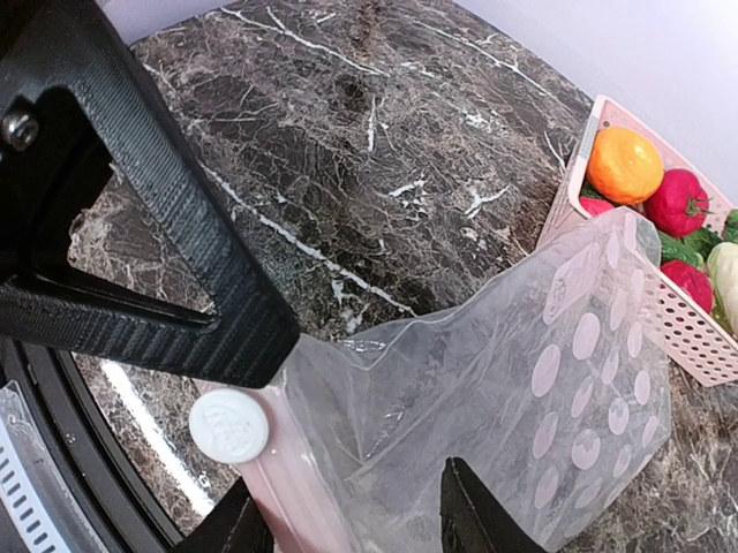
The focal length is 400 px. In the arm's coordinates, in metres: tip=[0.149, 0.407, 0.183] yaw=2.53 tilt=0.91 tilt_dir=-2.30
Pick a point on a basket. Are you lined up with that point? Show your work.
Basket: pixel (695, 340)
Going straight down, the gripper lands at: (323, 465)
Offset right in the picture: about 0.334 m
Offset up in the picture: about 0.072 m
Picture right, in the arm's axes = (cos(yaw), sin(yaw)) = (cos(2.53), sin(2.53)) = (-0.819, 0.574)
Picture up, in the arm's axes = (-sin(yaw), cos(yaw)) = (-0.574, -0.819)
Move = offset right * picture right + offset up * picture up = 0.334 * (-0.819, 0.574) + 0.072 * (-0.574, -0.819) = (-0.315, 0.133) m
Goal = tip + move = (0.149, 0.407) + (-0.315, 0.133) = (-0.166, 0.540) m
Distance to move = sqrt((-0.315)^2 + 0.133^2) = 0.342 m
Lined up (within 0.02 m)? 0.342 >= 0.02, so no
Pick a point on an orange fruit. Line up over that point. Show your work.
Orange fruit: pixel (626, 166)
Going straight down, the gripper lands at: (323, 465)
Offset right in the picture: about 0.256 m
Offset up in the picture: about 0.224 m
Picture right, in the arm's axes = (cos(yaw), sin(yaw)) = (cos(2.53), sin(2.53)) = (-0.819, 0.574)
Picture up, in the arm's axes = (-sin(yaw), cos(yaw)) = (-0.574, -0.819)
Move = offset right * picture right + offset up * picture up = 0.256 * (-0.819, 0.574) + 0.224 * (-0.574, -0.819) = (-0.338, -0.037) m
Goal = tip + move = (0.149, 0.407) + (-0.338, -0.037) = (-0.189, 0.370) m
Distance to move = sqrt((-0.338)^2 + (-0.037)^2) = 0.340 m
Lined up to begin with (within 0.02 m)? 0.340 >= 0.02, so no
